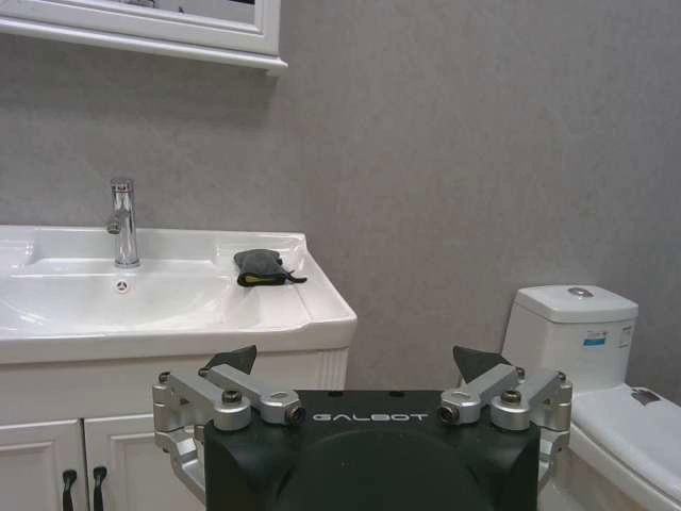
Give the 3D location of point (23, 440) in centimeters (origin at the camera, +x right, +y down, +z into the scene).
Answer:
(-41.8, 24.3, 54.7)

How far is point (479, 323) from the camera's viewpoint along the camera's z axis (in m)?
1.257

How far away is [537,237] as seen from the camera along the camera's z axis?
48.18 inches

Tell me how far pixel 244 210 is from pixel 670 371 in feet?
5.525

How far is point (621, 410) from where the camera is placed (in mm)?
1059

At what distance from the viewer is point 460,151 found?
1085 mm

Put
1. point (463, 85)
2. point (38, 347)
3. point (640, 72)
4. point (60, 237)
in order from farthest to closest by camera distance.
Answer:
point (640, 72) → point (463, 85) → point (60, 237) → point (38, 347)

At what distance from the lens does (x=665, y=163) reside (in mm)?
1268

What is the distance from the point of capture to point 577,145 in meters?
1.168

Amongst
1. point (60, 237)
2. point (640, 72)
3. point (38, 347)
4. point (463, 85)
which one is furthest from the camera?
point (640, 72)

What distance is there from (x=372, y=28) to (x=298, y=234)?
20.03 inches

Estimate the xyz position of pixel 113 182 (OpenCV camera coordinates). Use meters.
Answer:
(-0.439, -0.151, 0.810)

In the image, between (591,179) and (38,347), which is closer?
(38,347)

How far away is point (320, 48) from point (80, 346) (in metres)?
0.767

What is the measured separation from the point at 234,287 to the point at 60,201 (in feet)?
1.400

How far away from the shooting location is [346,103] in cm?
97.5

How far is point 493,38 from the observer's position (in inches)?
40.13

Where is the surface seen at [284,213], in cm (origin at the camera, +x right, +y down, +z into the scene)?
(-12.6, -11.1, 101.6)

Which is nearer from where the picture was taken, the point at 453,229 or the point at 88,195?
the point at 88,195

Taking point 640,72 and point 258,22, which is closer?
point 258,22

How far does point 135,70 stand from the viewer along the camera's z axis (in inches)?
33.19

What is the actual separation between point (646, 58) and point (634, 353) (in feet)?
3.230

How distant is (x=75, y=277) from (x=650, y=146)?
5.163ft
